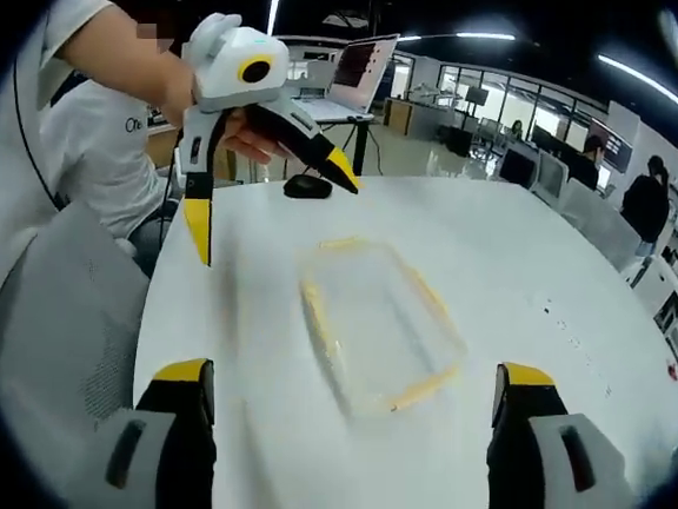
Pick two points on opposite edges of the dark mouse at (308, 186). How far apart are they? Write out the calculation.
Actual size ≈ 9.8 cm
Edge pixels: (284, 186), (331, 186)
Apparent size = 331 - 284 = 47 px
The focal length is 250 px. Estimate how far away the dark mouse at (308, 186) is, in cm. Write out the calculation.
Distance from the camera = focal length · actual size / apparent size = 250 · 9.8 / 47 = 52.1 cm
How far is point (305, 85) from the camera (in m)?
4.374
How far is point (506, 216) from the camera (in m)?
0.574
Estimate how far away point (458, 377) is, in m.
0.229
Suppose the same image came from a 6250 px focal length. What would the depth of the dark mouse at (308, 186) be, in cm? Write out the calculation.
Distance from the camera = focal length · actual size / apparent size = 6250 · 9.8 / 47 = 1303.2 cm
